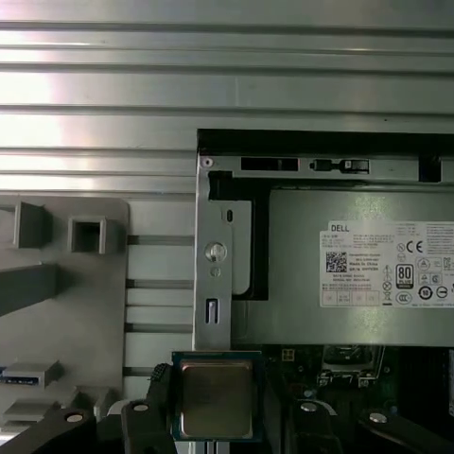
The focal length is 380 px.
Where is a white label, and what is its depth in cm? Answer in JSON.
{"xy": [386, 264], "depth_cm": 18.4}
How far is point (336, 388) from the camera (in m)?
0.32
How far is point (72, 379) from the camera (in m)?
0.33
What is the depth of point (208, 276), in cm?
17.0
